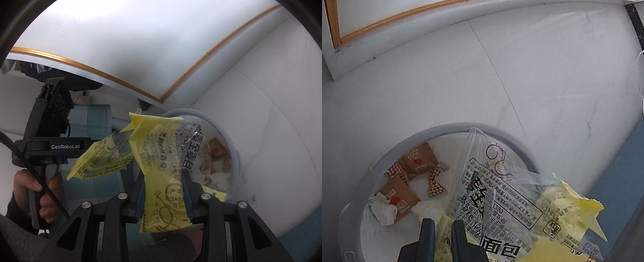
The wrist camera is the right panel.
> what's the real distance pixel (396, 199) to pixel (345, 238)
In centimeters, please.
Somewhere around 21.9 centimeters.
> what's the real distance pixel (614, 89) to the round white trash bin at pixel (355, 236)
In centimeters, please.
Somewhere around 93.5 centimeters.
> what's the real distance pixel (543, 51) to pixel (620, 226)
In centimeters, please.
Somewhere around 46.7 centimeters.
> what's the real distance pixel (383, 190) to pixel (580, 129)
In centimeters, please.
Somewhere around 55.1 centimeters.
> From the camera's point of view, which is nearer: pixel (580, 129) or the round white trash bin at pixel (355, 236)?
Looks like the round white trash bin at pixel (355, 236).
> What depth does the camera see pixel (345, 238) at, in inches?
The camera is 4.7 inches from pixel (345, 238).
